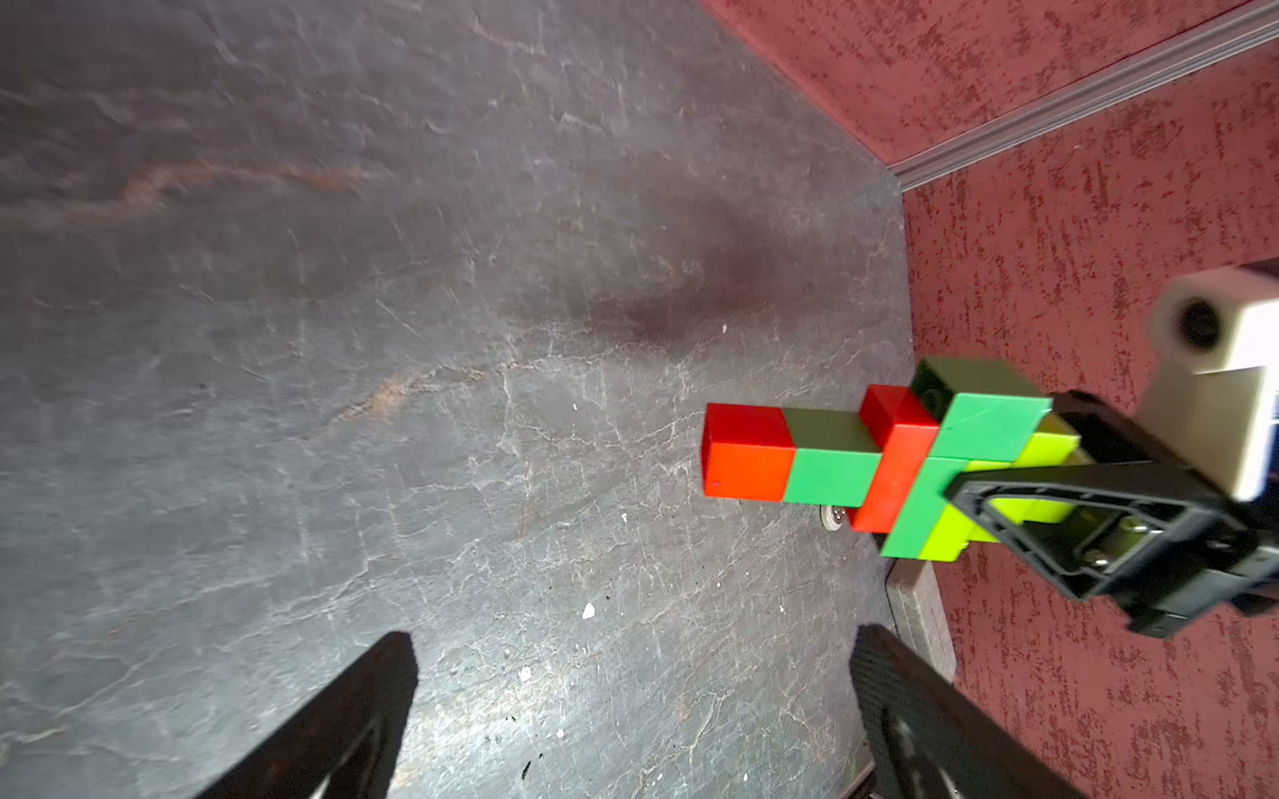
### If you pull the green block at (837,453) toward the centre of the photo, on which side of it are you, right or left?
Left

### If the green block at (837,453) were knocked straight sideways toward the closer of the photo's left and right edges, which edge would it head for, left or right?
Right

